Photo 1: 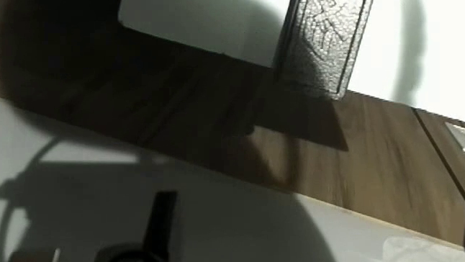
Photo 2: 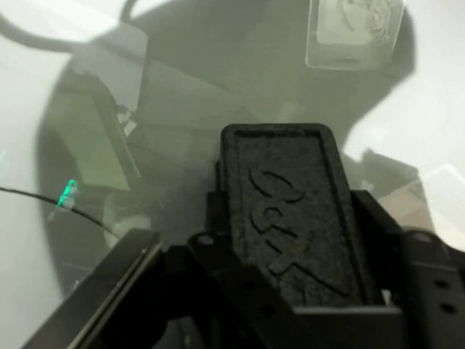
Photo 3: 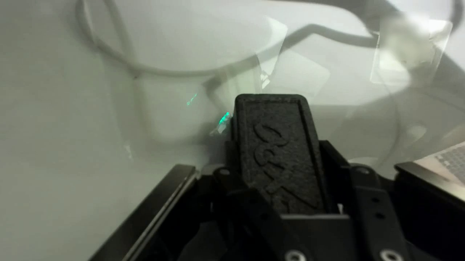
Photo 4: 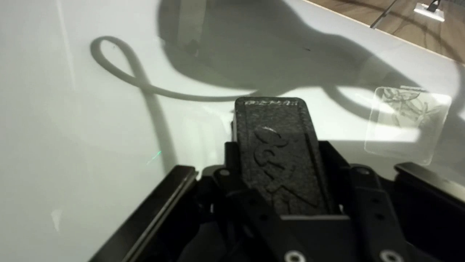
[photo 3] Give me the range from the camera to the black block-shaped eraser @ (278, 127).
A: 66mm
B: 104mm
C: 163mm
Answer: C
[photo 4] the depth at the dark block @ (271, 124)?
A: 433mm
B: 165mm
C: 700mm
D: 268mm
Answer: B
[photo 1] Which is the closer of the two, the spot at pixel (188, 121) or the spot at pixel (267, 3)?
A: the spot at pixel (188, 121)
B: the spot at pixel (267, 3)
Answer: B
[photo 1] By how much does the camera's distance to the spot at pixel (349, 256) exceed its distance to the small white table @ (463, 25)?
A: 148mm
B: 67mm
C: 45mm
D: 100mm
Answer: A
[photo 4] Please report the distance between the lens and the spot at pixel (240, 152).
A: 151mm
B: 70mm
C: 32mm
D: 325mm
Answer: A
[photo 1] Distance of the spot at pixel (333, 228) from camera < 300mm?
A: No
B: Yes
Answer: A
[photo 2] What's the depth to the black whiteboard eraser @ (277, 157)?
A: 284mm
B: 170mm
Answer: B
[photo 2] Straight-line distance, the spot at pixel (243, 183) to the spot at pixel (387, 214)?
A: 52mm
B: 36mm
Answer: A
